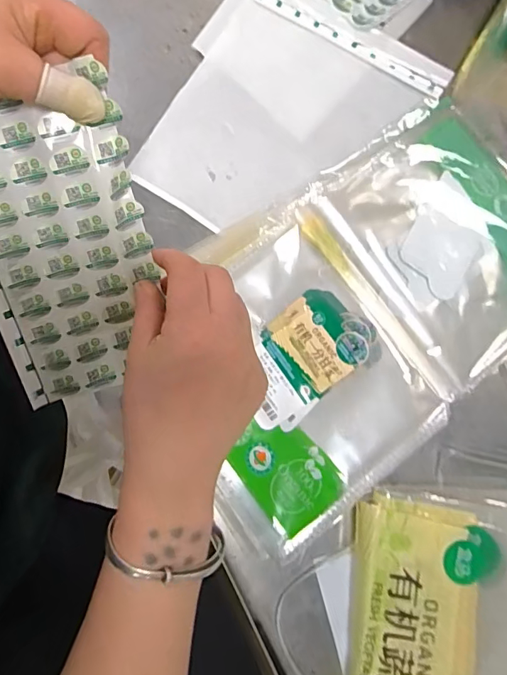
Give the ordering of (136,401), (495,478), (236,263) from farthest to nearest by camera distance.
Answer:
(495,478)
(236,263)
(136,401)

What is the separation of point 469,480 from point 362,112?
1.092ft

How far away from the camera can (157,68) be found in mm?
396

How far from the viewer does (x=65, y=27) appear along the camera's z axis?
0.195 metres

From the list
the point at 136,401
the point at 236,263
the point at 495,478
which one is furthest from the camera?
the point at 495,478

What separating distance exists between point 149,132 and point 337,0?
0.736ft

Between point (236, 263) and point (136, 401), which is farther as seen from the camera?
point (236, 263)

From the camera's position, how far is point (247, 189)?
411 millimetres

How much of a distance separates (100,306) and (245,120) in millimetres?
242

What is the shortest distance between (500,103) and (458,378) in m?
0.272

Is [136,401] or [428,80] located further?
[428,80]

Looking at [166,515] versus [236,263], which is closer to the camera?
[166,515]

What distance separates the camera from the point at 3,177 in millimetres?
235

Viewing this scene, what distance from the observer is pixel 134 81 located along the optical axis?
1.278ft

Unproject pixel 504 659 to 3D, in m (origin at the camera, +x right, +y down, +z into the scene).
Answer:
(0.163, 0.218, 0.407)

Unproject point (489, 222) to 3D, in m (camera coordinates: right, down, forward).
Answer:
(0.197, -0.111, 0.441)

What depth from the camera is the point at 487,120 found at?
0.459 m

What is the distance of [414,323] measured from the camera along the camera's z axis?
1.370ft

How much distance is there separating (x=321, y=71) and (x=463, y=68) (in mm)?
135

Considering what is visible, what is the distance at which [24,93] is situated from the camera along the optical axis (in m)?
0.197

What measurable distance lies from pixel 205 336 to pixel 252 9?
1.192 ft

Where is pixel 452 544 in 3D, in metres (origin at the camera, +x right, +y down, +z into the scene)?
(0.136, 0.145, 0.407)

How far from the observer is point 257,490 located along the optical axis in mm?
384
